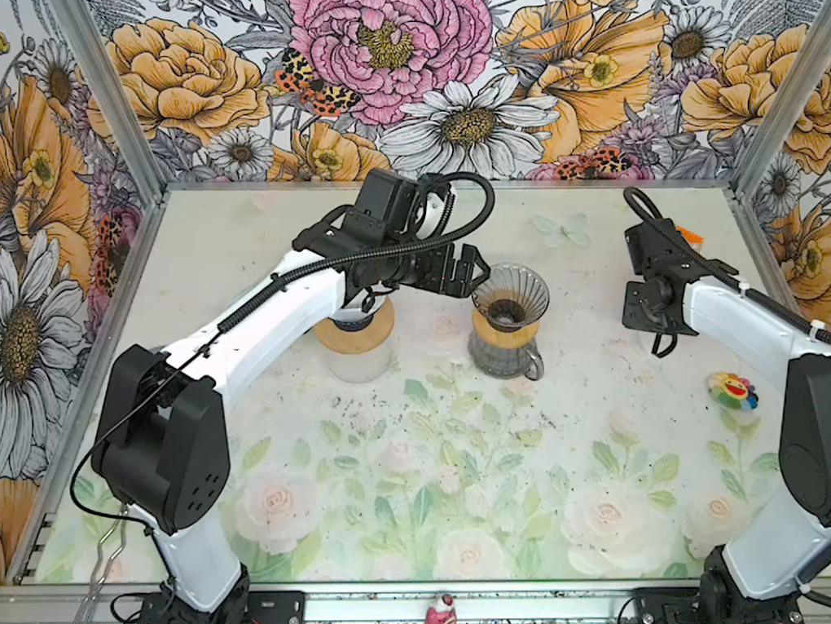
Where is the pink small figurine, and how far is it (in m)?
(441, 622), 0.718 m
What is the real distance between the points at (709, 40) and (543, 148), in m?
0.339
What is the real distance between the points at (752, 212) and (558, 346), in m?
0.564
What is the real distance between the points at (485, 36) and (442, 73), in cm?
10.1
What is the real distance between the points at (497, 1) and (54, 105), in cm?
70.7
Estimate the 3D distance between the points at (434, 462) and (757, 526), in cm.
41.9
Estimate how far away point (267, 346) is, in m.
0.538
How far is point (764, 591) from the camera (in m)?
0.625
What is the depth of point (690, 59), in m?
1.069
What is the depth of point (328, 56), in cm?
105.9
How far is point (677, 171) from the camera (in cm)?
127.4
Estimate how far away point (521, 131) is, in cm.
118.5
